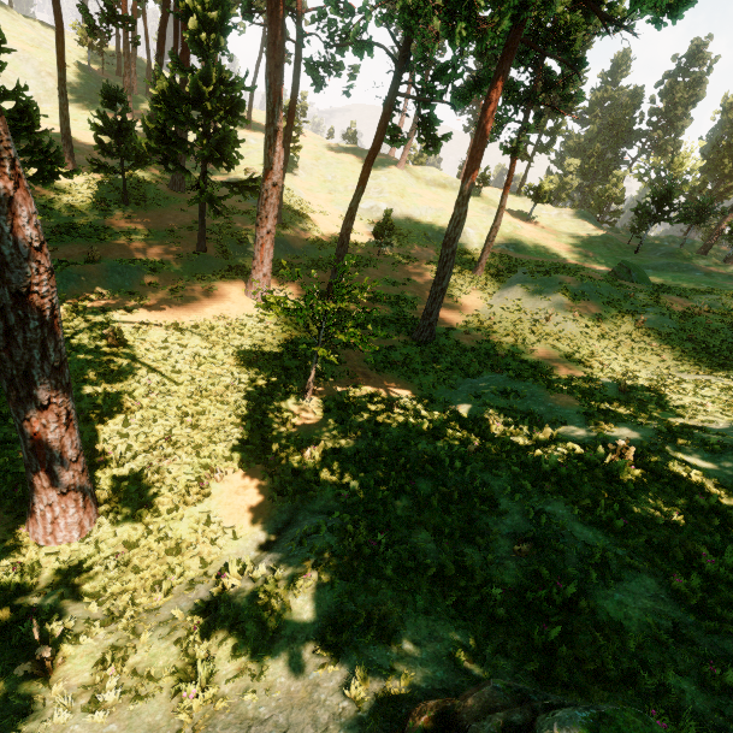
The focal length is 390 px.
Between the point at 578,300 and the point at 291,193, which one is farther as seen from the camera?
the point at 291,193

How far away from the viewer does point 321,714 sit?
16.0ft

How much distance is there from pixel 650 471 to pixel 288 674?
961cm

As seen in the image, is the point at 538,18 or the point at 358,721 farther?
the point at 538,18

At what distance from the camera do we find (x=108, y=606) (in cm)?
693

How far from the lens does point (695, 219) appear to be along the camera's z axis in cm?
4057

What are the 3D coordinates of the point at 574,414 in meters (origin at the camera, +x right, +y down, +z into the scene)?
(6.89, 1.59, 12.78)

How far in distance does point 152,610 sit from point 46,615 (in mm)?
1608

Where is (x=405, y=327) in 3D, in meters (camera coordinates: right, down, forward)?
(2.10, -2.09, 20.93)

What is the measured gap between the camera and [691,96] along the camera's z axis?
5745 cm

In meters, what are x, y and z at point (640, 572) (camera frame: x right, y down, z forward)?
(4.93, 3.69, 6.95)

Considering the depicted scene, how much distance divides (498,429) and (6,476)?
13.5 metres

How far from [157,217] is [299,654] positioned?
85.0 ft

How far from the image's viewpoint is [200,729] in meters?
4.96

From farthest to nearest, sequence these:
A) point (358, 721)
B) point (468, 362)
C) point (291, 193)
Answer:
point (291, 193) > point (468, 362) > point (358, 721)

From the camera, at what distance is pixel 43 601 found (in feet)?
22.8

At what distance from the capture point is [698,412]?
13298 mm

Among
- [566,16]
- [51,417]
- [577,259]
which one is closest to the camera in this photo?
[51,417]

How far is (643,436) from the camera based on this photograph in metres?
11.1

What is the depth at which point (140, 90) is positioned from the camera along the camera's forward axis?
54262 millimetres

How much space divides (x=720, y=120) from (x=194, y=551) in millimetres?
105561

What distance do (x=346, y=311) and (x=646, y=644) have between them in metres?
17.8

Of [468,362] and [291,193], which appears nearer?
[468,362]
